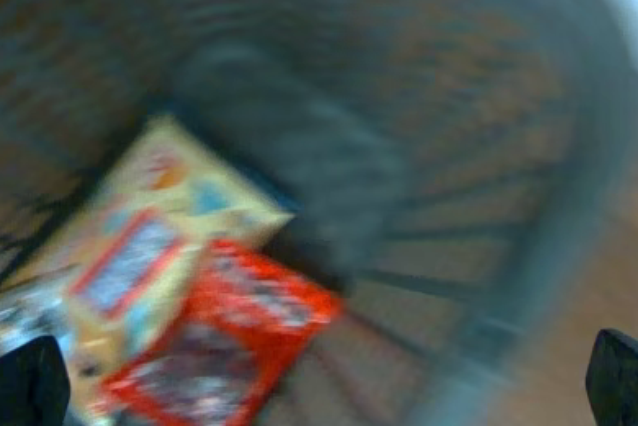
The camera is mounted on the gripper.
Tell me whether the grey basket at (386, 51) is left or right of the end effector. For alignment with the grey basket at (386, 51), the direction of travel is right.
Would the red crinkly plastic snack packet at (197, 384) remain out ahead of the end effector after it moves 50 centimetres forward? Nope
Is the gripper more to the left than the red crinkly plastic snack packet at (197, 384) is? Nope
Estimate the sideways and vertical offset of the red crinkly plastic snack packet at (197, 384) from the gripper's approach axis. To center the red crinkly plastic snack packet at (197, 384) on the tool axis, the gripper moves 0.102 metres left and 0.246 metres down.
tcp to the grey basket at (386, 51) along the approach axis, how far Only counting the approach direction, the grey basket at (386, 51) is forward of the fingertip plane by 0.281 metres.
